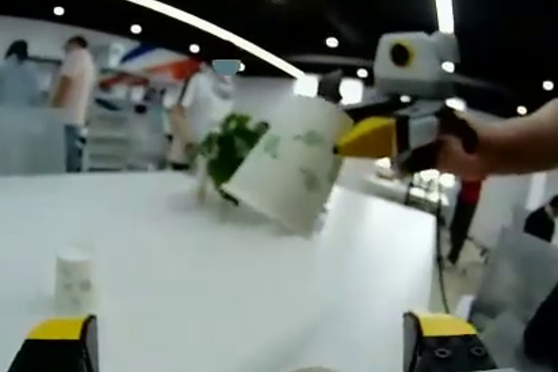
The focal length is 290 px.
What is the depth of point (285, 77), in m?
5.936
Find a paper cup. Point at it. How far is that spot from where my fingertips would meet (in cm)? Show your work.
Where the fingertips would meet: at (239, 306), depth: about 12.4 cm
Paper cup: at (285, 180), depth: about 17.3 cm
Ahead = object depth - fingertip depth = 17.3 - 12.4 = 4.9 cm
Right of the fingertips: about 2.7 cm
Down from the fingertips: about -5.9 cm
Straight-line distance = sqrt(ahead^2 + right^2 + down^2) = sqrt(4.9^2 + 2.7^2 + (-5.9)^2) = 8.1 cm
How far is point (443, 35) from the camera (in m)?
0.195
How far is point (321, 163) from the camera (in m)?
0.175
